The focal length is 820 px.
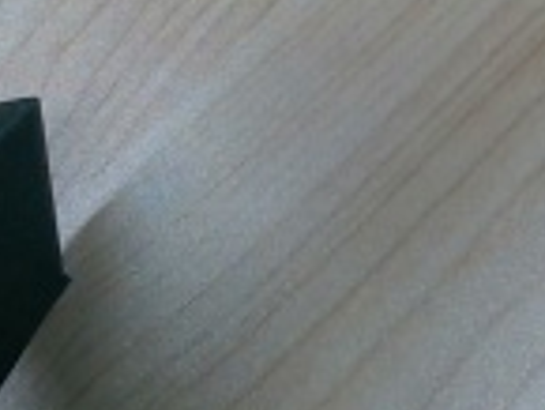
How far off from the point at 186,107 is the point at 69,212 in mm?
20

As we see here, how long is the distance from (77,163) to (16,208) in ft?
0.091

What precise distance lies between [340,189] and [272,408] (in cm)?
2.8

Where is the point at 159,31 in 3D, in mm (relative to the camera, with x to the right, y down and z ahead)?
(-16, -25, 116)

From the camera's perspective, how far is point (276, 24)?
0.115 meters

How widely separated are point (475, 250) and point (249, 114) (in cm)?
3.5

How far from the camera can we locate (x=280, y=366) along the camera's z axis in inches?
3.91

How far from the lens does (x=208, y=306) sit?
103 millimetres

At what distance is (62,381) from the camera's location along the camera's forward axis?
3.98 inches

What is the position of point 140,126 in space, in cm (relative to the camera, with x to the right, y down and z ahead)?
(-1.7, -1.1, 11.2)

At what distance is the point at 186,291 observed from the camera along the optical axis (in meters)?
0.103

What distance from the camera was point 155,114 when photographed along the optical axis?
0.367 ft

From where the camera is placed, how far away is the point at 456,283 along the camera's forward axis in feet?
0.330

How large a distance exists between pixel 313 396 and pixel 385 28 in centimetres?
5.1

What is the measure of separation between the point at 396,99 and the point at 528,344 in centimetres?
3.6

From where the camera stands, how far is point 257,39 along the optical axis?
0.115m

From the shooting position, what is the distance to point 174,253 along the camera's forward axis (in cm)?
10.5

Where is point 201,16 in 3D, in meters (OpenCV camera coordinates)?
(-0.010, -0.027, 0.117)
